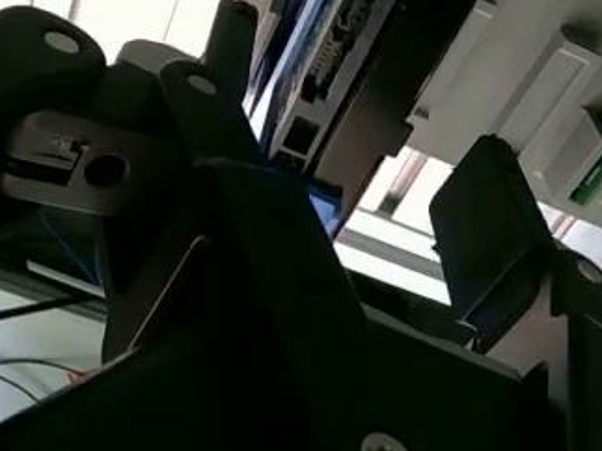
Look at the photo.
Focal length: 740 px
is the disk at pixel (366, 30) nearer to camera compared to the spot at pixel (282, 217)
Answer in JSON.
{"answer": false}
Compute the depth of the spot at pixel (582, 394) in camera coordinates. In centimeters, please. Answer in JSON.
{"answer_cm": 8.6}
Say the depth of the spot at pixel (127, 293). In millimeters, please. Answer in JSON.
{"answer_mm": 110}
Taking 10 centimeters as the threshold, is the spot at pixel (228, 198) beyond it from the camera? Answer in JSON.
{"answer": false}
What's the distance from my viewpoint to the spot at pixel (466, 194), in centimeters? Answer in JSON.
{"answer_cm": 15.1}
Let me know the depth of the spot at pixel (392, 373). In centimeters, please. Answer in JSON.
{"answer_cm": 7.4}
